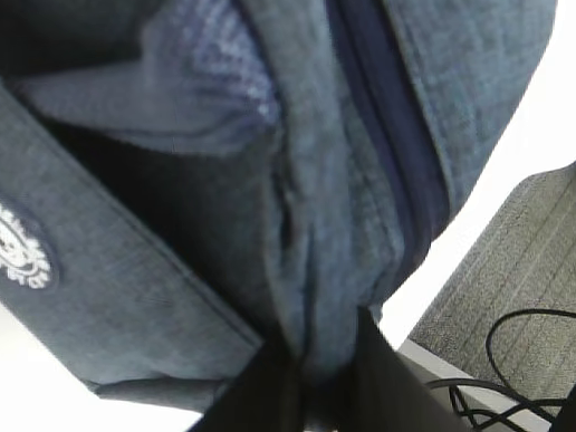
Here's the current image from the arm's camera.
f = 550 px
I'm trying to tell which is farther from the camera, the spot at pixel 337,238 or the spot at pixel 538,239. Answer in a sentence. My answer is the spot at pixel 538,239.
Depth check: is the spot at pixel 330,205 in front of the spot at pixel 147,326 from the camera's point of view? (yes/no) yes
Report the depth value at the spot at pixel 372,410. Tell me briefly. Roughly 8.0 cm.
